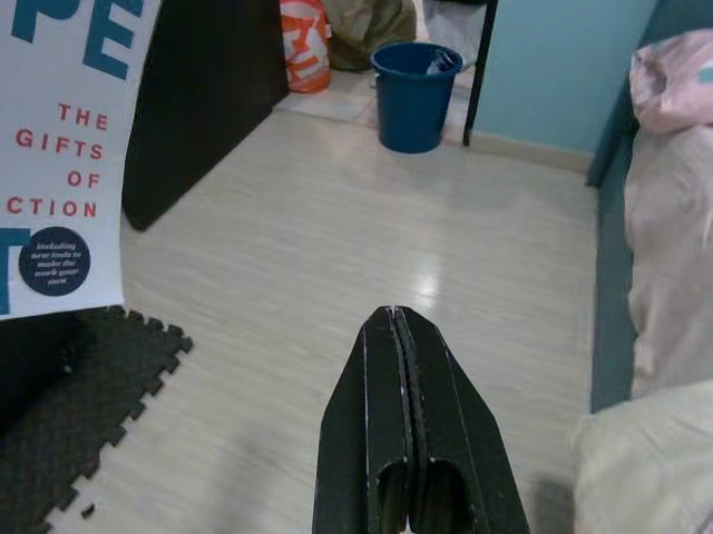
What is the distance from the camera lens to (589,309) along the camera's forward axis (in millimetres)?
1018

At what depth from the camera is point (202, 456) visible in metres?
0.80

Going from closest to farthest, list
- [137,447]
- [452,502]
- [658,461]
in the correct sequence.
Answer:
[452,502], [658,461], [137,447]

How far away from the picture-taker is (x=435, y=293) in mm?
1054

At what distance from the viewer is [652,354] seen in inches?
25.13

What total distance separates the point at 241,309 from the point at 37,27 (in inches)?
33.96

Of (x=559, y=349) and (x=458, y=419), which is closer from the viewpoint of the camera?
(x=458, y=419)

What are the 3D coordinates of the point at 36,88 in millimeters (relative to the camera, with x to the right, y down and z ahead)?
(-140, -77, 202)

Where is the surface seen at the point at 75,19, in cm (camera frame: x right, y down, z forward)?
(-12.5, -10.9, 20.5)

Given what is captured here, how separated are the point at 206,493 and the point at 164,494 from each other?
7.0cm

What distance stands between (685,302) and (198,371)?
32.53 inches

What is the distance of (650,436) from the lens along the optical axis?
0.44m

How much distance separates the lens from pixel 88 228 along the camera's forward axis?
0.780 ft

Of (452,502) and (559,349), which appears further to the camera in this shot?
(559,349)

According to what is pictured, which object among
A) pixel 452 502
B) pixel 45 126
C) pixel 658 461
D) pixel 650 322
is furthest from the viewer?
pixel 650 322

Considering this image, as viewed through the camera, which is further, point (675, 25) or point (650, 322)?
point (675, 25)

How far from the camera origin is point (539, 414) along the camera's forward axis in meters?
0.84

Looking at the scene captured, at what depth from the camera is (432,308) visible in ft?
3.35

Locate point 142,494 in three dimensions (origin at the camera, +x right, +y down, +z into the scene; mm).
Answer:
(-352, 383, 756)

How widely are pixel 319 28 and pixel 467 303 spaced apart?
4.002 ft

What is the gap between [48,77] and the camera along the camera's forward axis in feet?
0.67

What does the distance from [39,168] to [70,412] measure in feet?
2.64

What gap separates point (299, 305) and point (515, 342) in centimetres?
47.2
